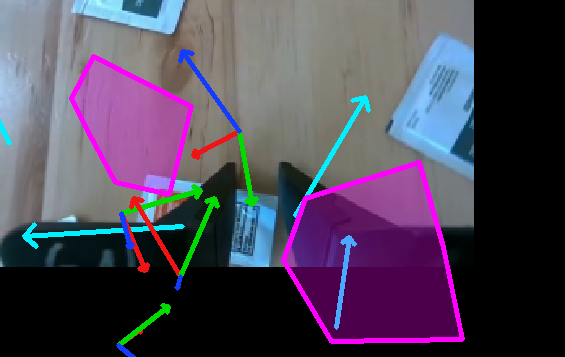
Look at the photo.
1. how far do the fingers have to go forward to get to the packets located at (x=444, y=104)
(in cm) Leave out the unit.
1.1
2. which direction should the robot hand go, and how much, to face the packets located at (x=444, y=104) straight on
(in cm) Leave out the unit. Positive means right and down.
(8.4, -3.2)
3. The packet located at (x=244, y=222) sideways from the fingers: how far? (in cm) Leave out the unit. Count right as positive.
-0.7
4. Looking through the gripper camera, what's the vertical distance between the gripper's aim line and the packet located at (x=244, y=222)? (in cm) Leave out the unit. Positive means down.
1.8
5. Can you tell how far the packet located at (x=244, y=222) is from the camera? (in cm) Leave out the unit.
10.7
